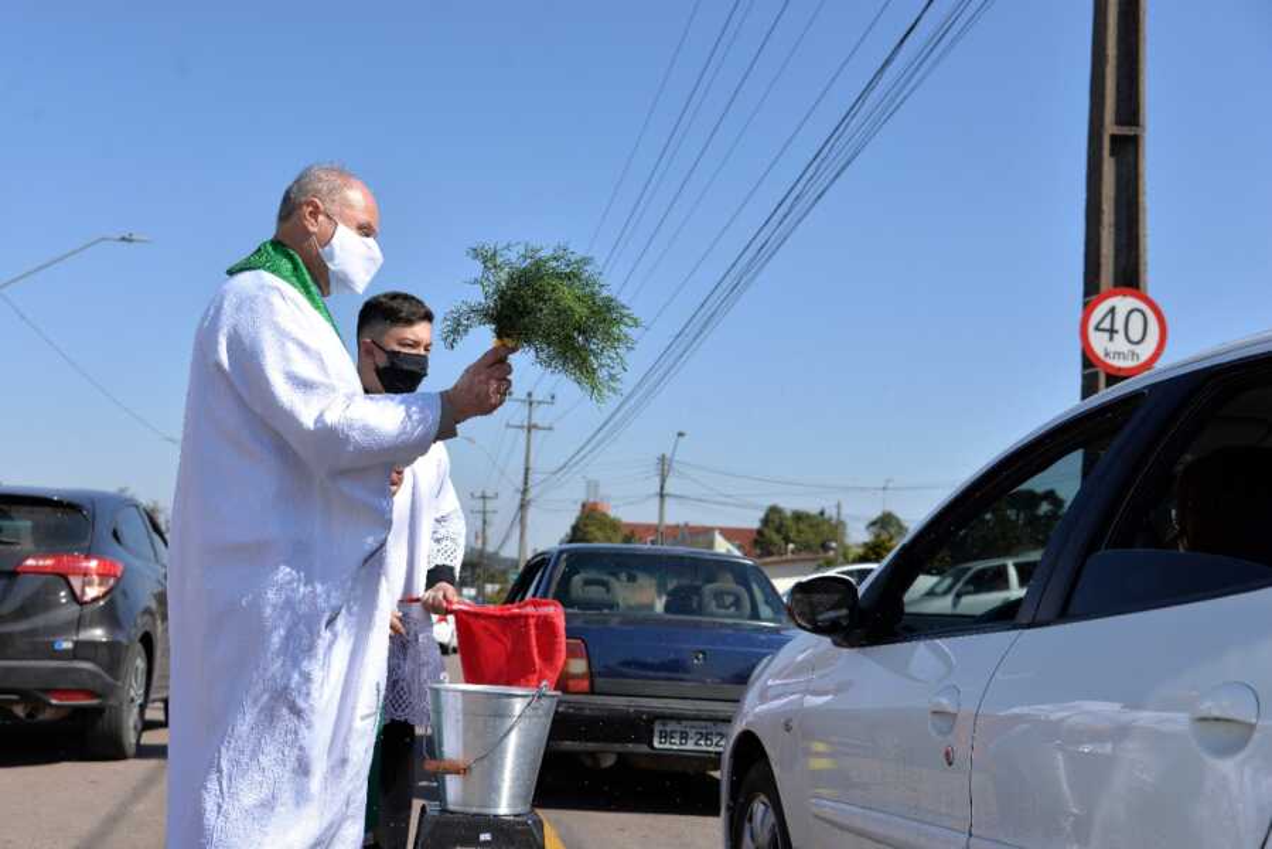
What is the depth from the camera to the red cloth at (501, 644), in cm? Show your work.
Edge pixels: (457, 644), (567, 644)
Real size across the line of sight: about 34.3 cm
Size in the image = 567 - 457 = 110 px
Focal length: about 1580 px
Depth = focal length * real size / size in the image = 1580 * 34.3 / 110 = 492.7 cm
